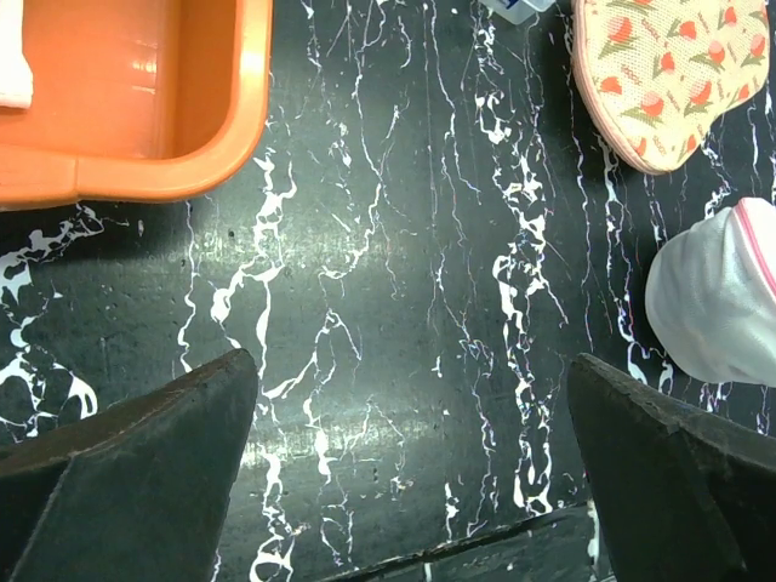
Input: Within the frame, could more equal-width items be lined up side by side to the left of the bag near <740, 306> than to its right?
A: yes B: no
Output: A: yes
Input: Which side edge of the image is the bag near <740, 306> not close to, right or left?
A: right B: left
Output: B: left
